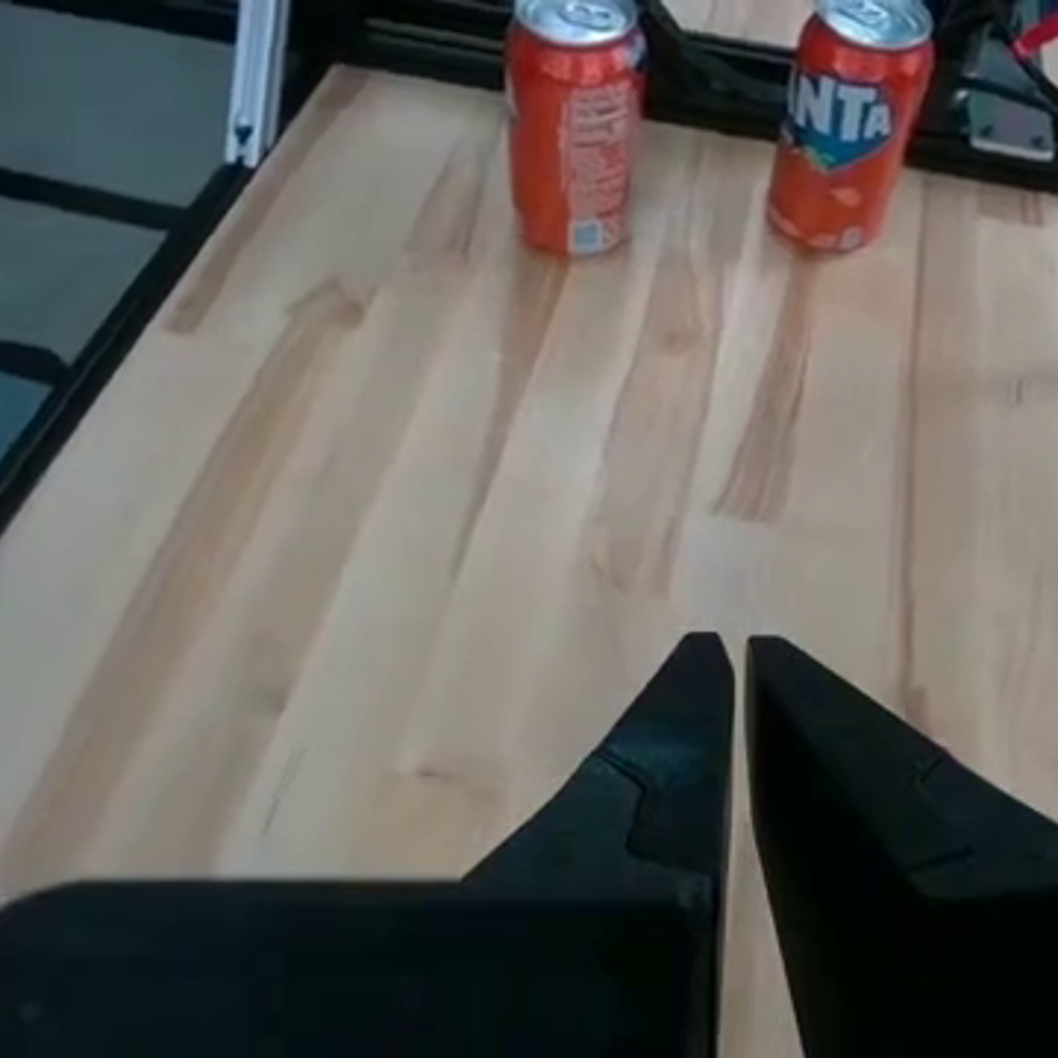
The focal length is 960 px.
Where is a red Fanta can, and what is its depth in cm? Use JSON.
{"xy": [862, 54], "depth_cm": 43.3}
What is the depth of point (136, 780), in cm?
34.1
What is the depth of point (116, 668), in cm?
36.3
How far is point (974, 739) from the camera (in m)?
0.38
